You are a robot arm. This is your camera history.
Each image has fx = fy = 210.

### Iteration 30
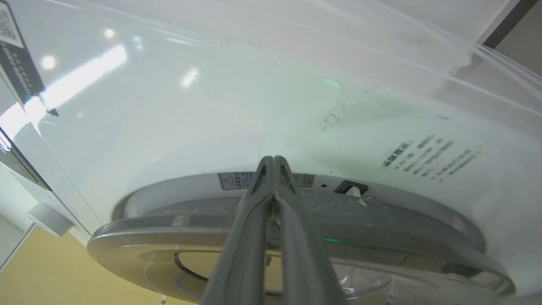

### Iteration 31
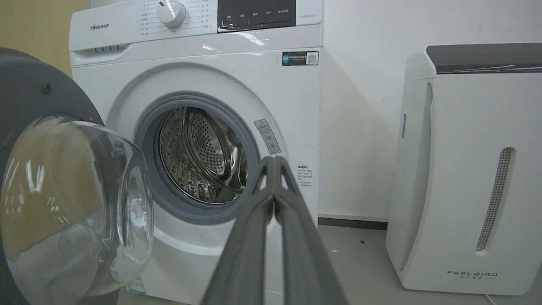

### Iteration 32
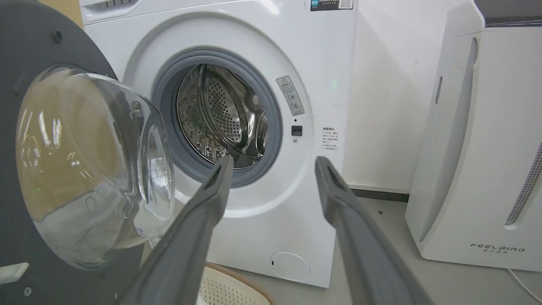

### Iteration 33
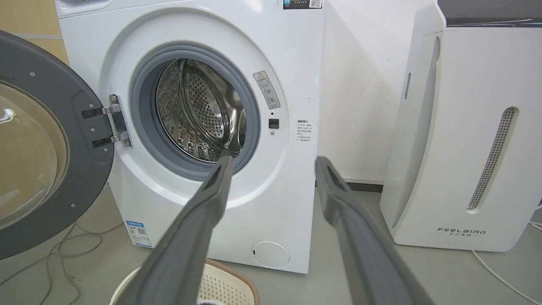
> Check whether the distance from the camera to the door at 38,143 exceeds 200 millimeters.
yes
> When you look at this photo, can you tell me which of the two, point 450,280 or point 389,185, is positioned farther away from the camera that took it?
Point 389,185.
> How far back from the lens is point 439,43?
About 477 millimeters.
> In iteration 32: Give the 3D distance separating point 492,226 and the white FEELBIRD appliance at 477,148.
My estimate is 255 millimeters.
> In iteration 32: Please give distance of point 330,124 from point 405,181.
728 millimeters
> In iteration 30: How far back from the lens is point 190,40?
The depth is 86 millimeters.
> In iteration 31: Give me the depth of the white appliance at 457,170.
That's 521 millimeters.
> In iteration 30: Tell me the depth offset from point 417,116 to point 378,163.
Point 378,163 is farther by 24 millimeters.
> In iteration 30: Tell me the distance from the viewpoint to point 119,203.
201 millimeters or so.
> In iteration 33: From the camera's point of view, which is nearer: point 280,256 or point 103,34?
Going with point 103,34.
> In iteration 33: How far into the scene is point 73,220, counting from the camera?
Maybe 500 millimeters.
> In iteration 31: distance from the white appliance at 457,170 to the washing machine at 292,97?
roughly 478 millimeters
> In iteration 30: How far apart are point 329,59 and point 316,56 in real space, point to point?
approx 7 millimeters
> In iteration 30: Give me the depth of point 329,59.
About 95 millimeters from the camera.
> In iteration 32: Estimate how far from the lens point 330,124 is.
400 millimeters.
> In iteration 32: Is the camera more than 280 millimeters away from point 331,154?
yes
